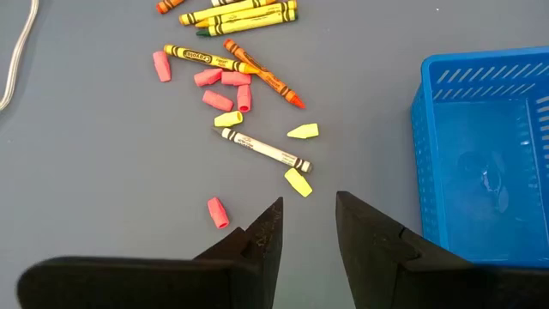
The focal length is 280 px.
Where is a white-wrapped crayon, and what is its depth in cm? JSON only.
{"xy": [262, 148], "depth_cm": 22.8}
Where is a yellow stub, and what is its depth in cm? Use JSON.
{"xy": [298, 181], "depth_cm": 22.1}
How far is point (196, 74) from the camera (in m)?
0.248
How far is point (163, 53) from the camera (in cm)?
24.6
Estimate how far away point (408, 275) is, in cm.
5.5
